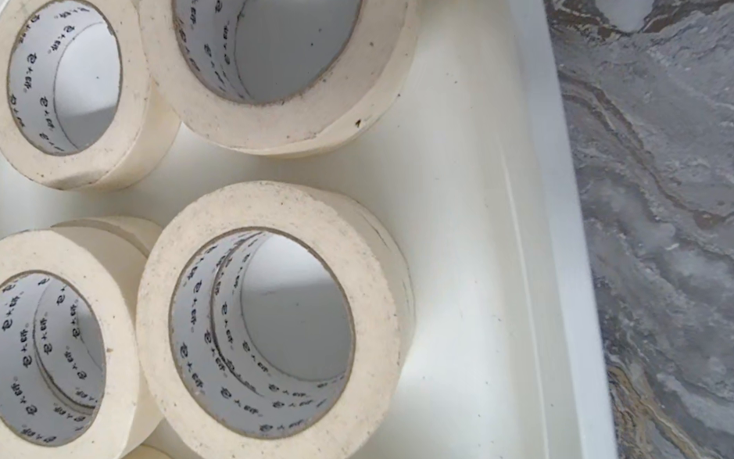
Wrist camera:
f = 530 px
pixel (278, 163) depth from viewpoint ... 0.280 m
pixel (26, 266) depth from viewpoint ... 0.232 m
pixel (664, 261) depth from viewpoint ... 0.259 m
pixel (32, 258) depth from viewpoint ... 0.231 m
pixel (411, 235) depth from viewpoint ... 0.271 m
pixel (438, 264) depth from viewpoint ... 0.269 m
